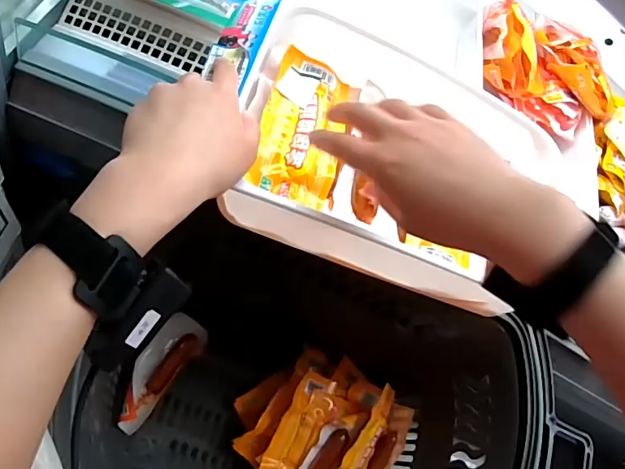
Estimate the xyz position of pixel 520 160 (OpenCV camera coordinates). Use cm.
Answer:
(22.6, -8.8, 51.5)

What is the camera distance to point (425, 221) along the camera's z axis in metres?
0.274

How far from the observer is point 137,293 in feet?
0.848

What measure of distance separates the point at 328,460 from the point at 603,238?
1.713 feet

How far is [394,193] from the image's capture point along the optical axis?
28.0 cm

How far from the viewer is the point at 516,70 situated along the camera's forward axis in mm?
614

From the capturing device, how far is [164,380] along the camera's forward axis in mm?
663

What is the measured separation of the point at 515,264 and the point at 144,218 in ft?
0.612

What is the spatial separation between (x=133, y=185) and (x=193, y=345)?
0.500 meters

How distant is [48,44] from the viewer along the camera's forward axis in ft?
1.538

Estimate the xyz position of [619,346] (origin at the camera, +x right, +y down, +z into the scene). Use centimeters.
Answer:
(14.7, 4.8, 20.3)

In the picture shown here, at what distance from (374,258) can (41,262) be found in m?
0.255

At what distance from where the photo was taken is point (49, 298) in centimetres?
19.8

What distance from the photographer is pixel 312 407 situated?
25.67 inches

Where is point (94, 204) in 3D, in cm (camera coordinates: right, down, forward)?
(-10.7, -1.8, 23.1)

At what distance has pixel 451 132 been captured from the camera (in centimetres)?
28.1
